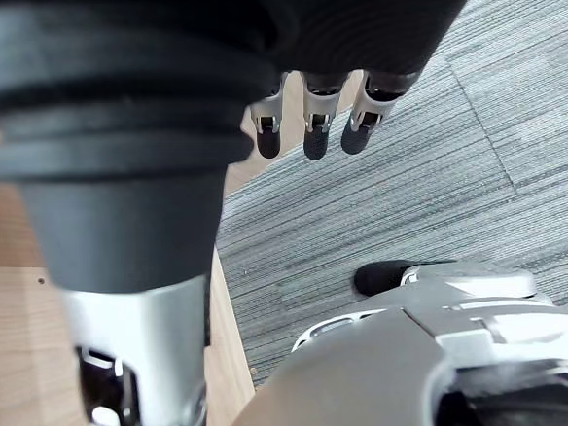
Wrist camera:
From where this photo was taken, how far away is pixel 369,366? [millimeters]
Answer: approx. 122mm
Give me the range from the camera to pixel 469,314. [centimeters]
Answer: approx. 10.7cm
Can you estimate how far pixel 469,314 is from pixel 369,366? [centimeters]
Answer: approx. 4.4cm
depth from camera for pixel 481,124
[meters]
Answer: approx. 0.553m
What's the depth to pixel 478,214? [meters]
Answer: approx. 0.530m
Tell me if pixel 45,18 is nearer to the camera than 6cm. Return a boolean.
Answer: true
